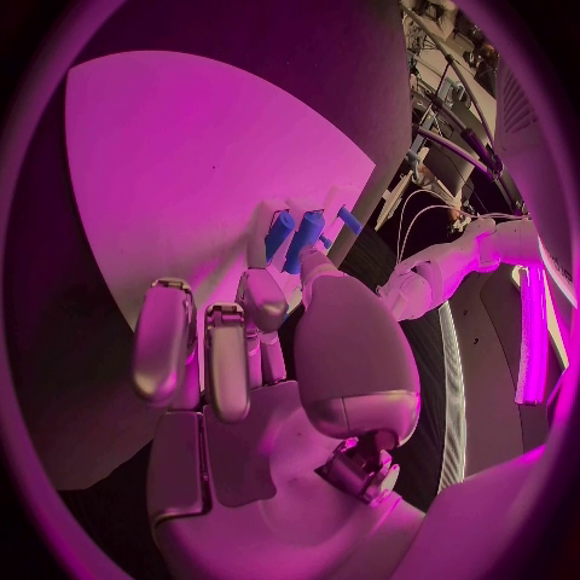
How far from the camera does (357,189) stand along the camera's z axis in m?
0.259

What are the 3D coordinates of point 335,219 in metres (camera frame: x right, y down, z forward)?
(0.083, -0.093, 0.254)

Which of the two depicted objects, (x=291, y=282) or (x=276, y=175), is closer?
(x=276, y=175)

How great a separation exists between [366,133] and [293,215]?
0.514 ft

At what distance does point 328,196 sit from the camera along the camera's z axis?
192 millimetres

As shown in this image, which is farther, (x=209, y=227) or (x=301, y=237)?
(x=301, y=237)

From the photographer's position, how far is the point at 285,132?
8.9 centimetres

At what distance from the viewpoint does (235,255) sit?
0.134 metres

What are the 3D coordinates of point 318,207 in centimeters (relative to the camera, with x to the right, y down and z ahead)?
(3.3, -6.7, 15.4)

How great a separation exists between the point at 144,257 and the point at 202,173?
4.9 centimetres

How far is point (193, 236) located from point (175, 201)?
0.080 feet

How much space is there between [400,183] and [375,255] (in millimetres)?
1013

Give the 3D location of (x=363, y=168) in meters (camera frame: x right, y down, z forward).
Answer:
(0.129, -0.161, 0.223)

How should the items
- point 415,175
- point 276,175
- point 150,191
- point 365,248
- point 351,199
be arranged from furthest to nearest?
point 365,248 → point 415,175 → point 351,199 → point 276,175 → point 150,191

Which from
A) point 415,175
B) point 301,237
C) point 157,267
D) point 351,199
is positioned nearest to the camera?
point 157,267

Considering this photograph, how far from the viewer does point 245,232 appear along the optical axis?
0.126 meters

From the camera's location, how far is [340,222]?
0.300m

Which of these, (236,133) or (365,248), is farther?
(365,248)

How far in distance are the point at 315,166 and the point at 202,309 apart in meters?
0.153

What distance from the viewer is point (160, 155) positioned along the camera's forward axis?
0.157 ft

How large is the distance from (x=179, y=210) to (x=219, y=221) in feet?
0.097

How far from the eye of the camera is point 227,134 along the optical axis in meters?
0.066

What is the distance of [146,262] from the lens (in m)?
0.072
